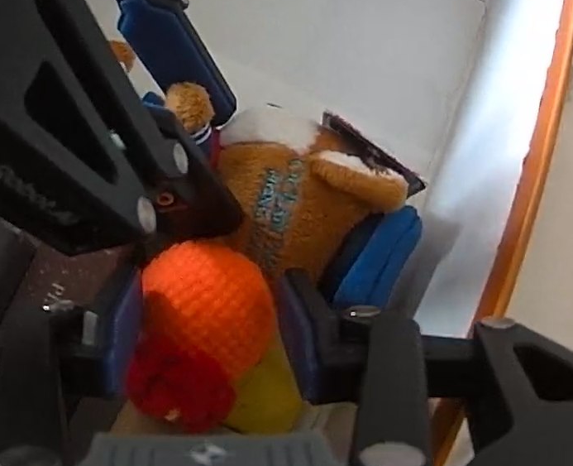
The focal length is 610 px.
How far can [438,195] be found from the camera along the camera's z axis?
237 mm

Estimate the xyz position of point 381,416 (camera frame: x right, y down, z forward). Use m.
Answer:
(0.012, 0.022, 0.073)

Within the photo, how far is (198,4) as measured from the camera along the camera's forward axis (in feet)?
0.874

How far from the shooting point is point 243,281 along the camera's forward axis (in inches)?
6.08

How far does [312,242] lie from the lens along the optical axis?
0.182 metres

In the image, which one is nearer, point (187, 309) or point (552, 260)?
point (187, 309)

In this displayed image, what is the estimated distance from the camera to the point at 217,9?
0.267 meters

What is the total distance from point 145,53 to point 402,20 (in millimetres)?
156

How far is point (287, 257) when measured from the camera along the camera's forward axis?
18.1 centimetres

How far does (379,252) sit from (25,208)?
11.2cm

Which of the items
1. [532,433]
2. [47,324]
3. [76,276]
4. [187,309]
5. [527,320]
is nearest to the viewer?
[532,433]

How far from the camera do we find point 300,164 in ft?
0.585

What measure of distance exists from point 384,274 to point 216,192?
60 millimetres

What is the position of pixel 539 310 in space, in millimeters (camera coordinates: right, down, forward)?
(112, 37, 258)

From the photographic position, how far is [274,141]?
0.181 metres

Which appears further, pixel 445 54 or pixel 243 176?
pixel 445 54

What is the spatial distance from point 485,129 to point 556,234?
9.0cm

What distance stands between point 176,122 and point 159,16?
39 millimetres

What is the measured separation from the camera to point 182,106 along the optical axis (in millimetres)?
169

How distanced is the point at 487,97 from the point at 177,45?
0.398ft

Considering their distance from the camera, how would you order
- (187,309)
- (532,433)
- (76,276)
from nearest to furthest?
1. (532,433)
2. (187,309)
3. (76,276)

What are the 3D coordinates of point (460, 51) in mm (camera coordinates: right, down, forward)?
(85, -83, 280)

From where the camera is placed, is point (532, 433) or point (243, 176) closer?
point (532, 433)
